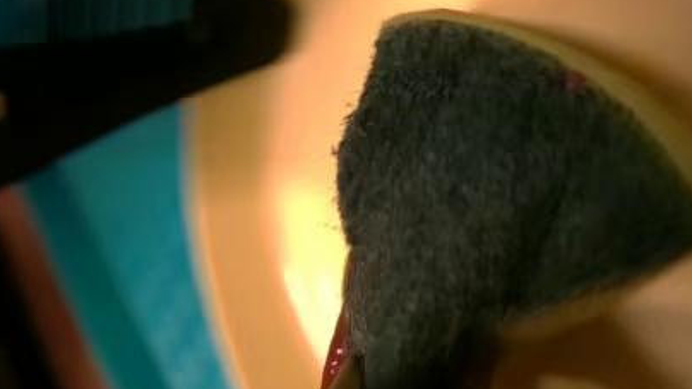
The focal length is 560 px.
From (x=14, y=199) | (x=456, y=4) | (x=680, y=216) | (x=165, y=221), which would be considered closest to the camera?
(x=680, y=216)

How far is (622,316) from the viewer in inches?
3.68

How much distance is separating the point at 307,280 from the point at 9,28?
8.6 centimetres

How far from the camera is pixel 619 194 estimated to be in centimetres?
8.5

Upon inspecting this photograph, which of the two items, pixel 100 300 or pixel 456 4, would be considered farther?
pixel 100 300

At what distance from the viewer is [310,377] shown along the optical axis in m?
0.153

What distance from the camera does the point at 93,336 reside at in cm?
24.9

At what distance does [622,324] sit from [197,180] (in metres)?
0.113

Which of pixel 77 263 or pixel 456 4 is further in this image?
pixel 77 263

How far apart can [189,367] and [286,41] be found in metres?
0.124

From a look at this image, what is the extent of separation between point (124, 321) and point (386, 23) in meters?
0.172

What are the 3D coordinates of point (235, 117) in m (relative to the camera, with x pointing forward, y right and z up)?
(0.149, -0.029, 0.020)

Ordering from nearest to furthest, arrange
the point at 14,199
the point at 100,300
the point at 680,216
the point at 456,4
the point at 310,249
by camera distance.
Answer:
the point at 680,216 → the point at 456,4 → the point at 310,249 → the point at 100,300 → the point at 14,199

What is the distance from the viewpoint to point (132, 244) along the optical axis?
218 millimetres

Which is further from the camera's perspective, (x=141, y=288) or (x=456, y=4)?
(x=141, y=288)

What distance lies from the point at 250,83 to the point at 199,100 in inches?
0.59

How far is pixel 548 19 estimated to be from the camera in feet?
0.309

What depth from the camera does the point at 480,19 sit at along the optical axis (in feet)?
0.335

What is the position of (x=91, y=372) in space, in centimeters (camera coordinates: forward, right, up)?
(25.9, -11.4, -8.0)

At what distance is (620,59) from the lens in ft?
0.284

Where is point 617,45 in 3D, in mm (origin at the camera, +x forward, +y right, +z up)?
(87, 44, 24)

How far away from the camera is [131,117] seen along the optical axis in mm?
116

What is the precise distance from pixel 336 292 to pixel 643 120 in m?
0.085
